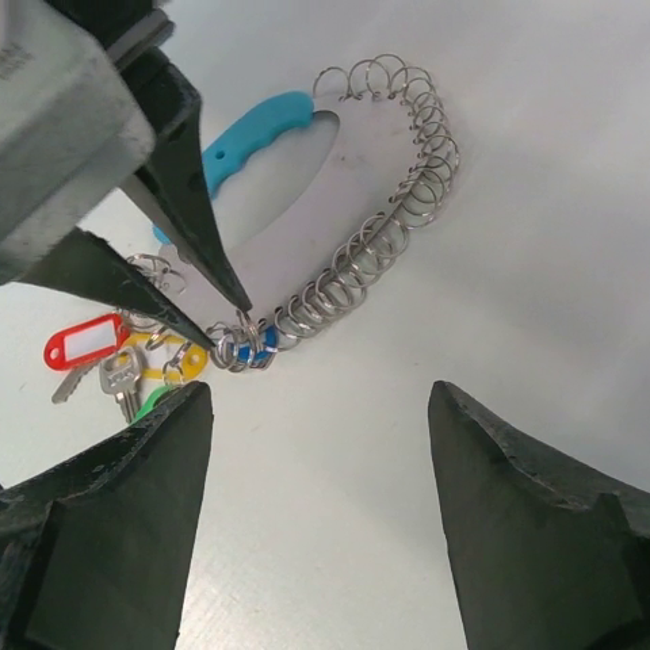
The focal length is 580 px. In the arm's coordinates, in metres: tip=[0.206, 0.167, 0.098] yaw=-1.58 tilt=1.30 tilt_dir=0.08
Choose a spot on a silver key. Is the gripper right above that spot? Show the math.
Silver key: at (119, 371)
Where the gripper would land: (396, 458)
Error right in the image ≈ -0.137 m
Error up in the image ≈ 0.051 m
Image right, in the arm's axes = (cos(yaw), sin(yaw)) = (cos(-1.58), sin(-1.58)) = (-0.009, -1.000)
Image up, in the arm's axes = (-sin(yaw), cos(yaw)) = (1.000, -0.009)
Move = error right · image right + error up · image up = -0.137 · (-0.009, -1.000) + 0.051 · (1.000, -0.009) = (0.052, 0.137) m
Goal = tip + move = (0.206, 0.167) + (0.052, 0.137) = (0.258, 0.304) m
Length of the move = √(0.052² + 0.137²) = 0.147 m
Lined up (within 0.02 m)? 0.147 ≥ 0.02, so no
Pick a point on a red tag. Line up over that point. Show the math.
Red tag: at (83, 344)
Where the gripper would land: (396, 458)
Error right in the image ≈ -0.161 m
Error up in the image ≈ 0.068 m
Image right, in the arm's axes = (cos(yaw), sin(yaw)) = (cos(-1.58), sin(-1.58)) = (-0.009, -1.000)
Image up, in the arm's axes = (-sin(yaw), cos(yaw)) = (1.000, -0.009)
Move = error right · image right + error up · image up = -0.161 · (-0.009, -1.000) + 0.068 · (1.000, -0.009) = (0.069, 0.160) m
Goal = tip + move = (0.206, 0.167) + (0.069, 0.160) = (0.275, 0.327) m
Length of the move = √(0.069² + 0.160²) = 0.174 m
Lined up to begin with (within 0.02 m)? 0.174 ≥ 0.02, so no
